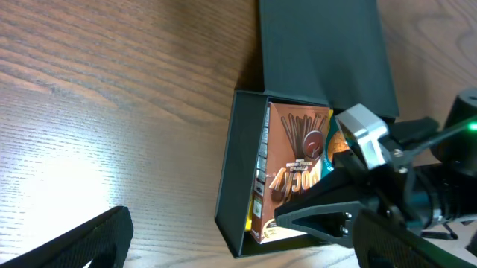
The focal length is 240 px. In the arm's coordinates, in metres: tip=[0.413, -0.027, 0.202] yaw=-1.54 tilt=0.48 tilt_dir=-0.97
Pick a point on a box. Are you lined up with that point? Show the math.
Box: at (326, 67)
Going straight down, the gripper lands at: (167, 128)
Offset right in the picture ≈ 0.169 m
Offset up in the picture ≈ 0.072 m
Picture right, in the arm's axes = (cos(yaw), sin(yaw)) = (cos(-1.54), sin(-1.54)) = (0.031, -1.000)
Picture up, in the arm's axes = (-sin(yaw), cos(yaw)) = (1.000, 0.031)
Move = offset right × picture right + offset up × picture up = 0.169 × (0.031, -1.000) + 0.072 × (1.000, 0.031) = (0.077, -0.167) m
Goal = tip + move = (0.413, -0.027) + (0.077, -0.167) = (0.490, -0.194) m
Length of the move = √(0.077² + (-0.167)²) = 0.184 m
Lined up (within 0.02 m)? 0.184 ≥ 0.02, so no
